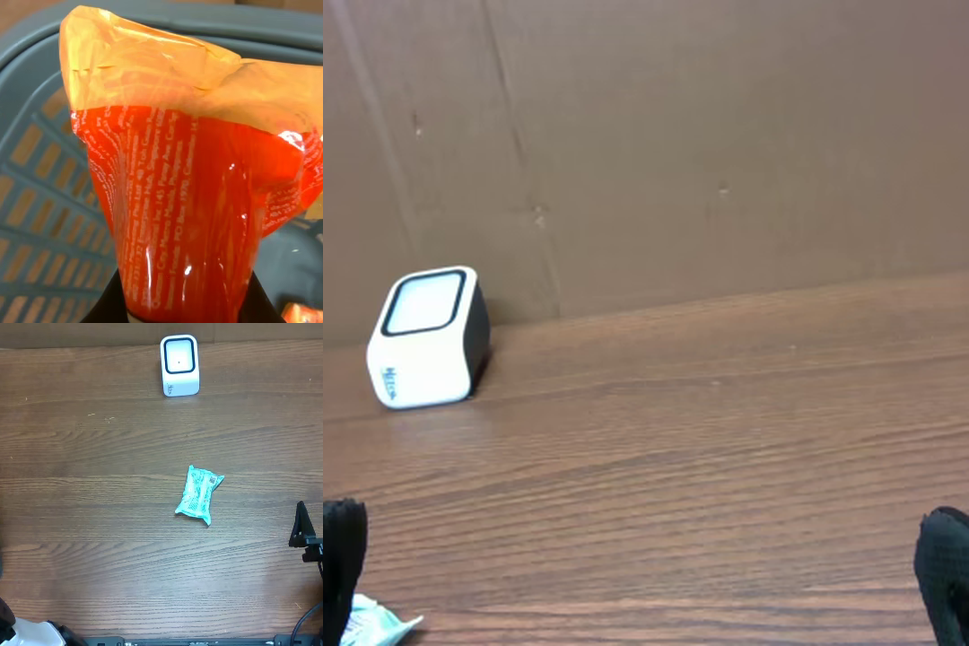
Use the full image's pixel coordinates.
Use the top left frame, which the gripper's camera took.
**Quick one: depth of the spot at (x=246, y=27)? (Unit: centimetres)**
13.0 cm

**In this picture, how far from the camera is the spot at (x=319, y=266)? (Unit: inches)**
12.1 in

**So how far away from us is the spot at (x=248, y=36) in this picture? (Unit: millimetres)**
132 mm

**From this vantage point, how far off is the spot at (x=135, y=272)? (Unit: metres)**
0.061 m

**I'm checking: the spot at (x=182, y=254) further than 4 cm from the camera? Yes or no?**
yes

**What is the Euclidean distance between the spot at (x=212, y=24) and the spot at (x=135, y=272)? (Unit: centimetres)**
11.8 cm

